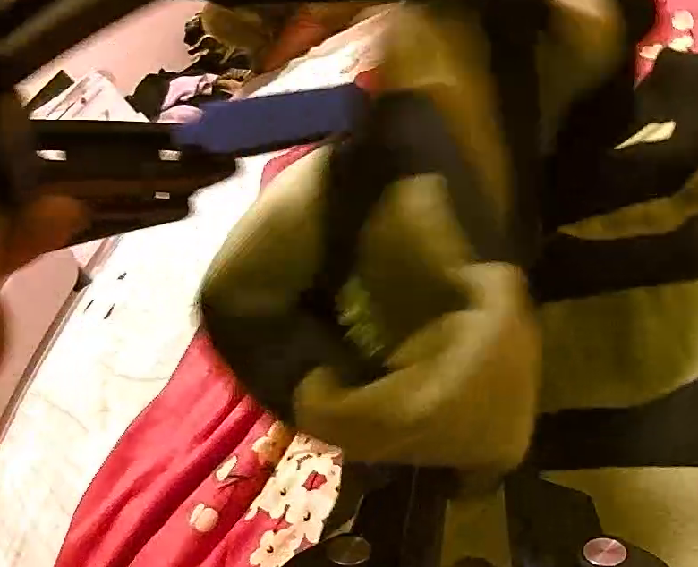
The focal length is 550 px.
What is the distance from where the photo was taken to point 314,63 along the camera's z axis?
913mm

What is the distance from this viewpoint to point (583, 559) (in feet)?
0.222

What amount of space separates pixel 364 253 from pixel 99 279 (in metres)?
0.912

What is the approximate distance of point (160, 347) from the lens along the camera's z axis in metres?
0.500

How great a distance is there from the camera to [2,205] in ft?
0.281

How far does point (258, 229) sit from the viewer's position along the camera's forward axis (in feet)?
0.319

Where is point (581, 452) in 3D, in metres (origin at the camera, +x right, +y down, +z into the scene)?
(0.061, 0.046, 0.134)

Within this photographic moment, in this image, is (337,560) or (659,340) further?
(659,340)

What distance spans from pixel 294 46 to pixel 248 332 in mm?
1117

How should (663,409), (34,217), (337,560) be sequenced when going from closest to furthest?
(337,560)
(34,217)
(663,409)

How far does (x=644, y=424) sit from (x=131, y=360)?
1.658ft

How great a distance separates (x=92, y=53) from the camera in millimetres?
1923

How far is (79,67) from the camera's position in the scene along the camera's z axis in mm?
1875

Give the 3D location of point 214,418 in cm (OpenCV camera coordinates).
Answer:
(-8.3, 7.9, 31.9)

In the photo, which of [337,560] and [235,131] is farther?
[235,131]

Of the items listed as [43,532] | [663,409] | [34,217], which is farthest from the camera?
[43,532]

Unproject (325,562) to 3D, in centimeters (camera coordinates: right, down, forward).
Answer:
(-0.5, 4.1, 7.4)

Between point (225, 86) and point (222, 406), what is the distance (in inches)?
71.52

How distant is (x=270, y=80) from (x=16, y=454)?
84.0 cm

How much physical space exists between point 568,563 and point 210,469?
25.4 cm

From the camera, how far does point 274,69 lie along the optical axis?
1.166m

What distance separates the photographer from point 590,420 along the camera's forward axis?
5.47 inches
